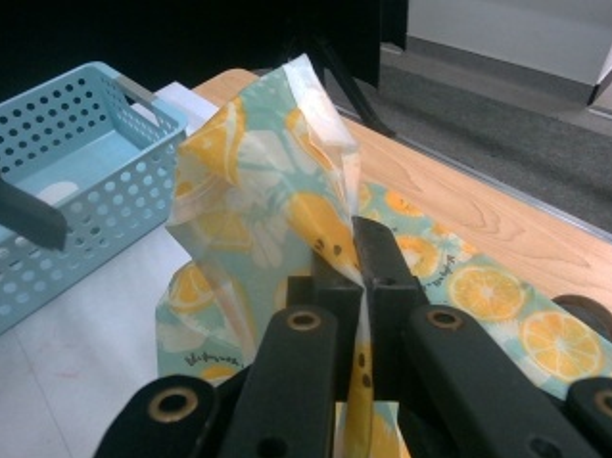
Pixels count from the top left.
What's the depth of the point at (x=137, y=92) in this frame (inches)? 16.3
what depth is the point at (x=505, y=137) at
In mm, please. 1341
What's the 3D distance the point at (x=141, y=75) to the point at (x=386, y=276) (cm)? 112.0
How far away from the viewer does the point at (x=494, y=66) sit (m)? 1.539
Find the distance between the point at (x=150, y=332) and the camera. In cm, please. 32.9
